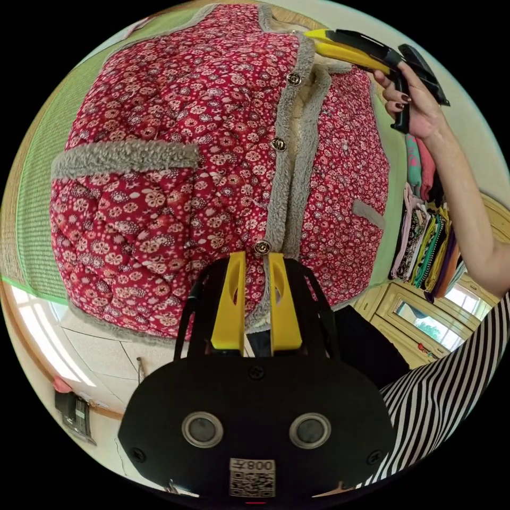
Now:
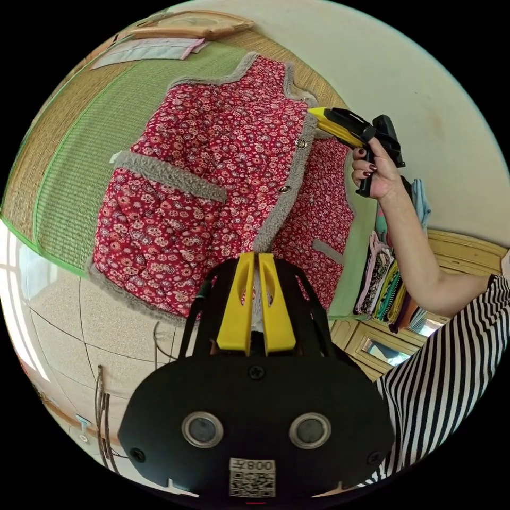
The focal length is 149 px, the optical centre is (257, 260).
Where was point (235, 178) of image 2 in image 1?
[207, 124]
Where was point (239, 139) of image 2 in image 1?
[205, 75]
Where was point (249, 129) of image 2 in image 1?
[219, 61]
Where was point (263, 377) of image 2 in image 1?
on the gripper
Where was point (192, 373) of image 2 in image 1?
on the gripper
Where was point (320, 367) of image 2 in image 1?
on the gripper
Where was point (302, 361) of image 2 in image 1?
on the gripper
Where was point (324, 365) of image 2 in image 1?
on the gripper
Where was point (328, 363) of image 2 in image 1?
on the gripper
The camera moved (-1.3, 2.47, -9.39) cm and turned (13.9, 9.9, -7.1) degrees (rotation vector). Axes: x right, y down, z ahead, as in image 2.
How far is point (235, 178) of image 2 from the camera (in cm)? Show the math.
Same point in image 1: (207, 124)
Lens distortion: too large to triangulate
Depth by eye ≈ 21.0 cm
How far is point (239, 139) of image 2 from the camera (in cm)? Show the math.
Same point in image 1: (205, 75)
Lens distortion: too large to triangulate
Depth by eye ≈ 20.1 cm
